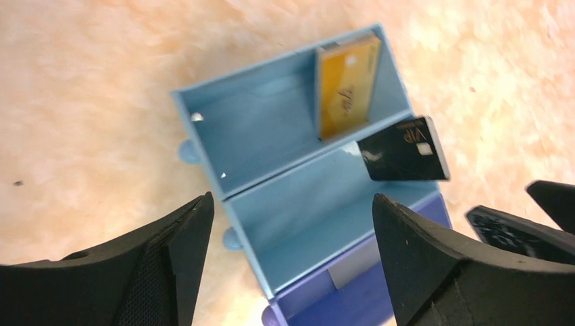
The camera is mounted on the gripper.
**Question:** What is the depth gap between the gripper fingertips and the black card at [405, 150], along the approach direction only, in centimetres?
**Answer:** 8.7

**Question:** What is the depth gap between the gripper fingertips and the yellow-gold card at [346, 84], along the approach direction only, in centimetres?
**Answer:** 12.5

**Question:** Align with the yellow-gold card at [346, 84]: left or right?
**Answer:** right

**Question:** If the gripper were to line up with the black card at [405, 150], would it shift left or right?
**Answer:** right

